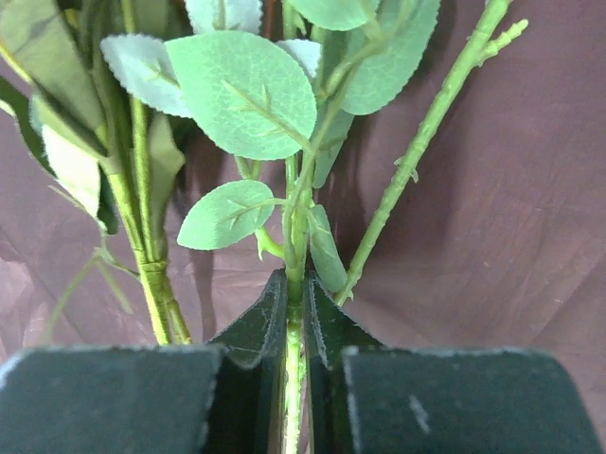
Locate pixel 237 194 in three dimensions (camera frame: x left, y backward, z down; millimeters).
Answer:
(20, -118, -11)

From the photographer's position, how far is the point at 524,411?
30 mm

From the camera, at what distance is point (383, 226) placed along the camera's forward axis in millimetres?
130

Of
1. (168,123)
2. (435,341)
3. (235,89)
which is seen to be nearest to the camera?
(235,89)

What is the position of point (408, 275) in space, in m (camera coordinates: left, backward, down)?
(-0.040, -0.138, 0.018)

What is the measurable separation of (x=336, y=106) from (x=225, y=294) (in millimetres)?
99

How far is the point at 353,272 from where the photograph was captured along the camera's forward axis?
13.6cm

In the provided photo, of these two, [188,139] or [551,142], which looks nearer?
[551,142]

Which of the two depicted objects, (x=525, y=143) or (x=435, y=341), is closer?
(x=525, y=143)

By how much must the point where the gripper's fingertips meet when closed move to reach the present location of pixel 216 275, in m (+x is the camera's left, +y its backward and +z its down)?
(0.036, -0.017, 0.001)

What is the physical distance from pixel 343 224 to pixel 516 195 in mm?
59

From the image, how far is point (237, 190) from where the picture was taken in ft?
0.39

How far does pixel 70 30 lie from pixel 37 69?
0.01 meters

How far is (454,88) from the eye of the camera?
0.355ft

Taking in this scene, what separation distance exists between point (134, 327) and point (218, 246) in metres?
0.10

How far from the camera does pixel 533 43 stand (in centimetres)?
10.7

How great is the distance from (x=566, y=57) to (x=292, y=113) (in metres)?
0.08

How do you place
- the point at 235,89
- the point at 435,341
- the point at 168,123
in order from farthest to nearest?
the point at 435,341, the point at 168,123, the point at 235,89

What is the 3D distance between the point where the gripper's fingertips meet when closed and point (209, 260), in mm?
42

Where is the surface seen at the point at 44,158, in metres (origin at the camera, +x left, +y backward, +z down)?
(0.086, -0.122, -0.023)

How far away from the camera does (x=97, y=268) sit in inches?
7.40

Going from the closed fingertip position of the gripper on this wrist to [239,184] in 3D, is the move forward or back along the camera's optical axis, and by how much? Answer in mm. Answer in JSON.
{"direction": "back", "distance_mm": 31}

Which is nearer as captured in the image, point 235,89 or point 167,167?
point 235,89

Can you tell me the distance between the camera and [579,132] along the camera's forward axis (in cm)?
10.9

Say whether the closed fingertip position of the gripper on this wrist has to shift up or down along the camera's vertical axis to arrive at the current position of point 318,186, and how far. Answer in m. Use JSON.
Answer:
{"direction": "up", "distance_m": 0.035}

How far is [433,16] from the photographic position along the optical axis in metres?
0.10

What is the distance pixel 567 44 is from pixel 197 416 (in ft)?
0.43
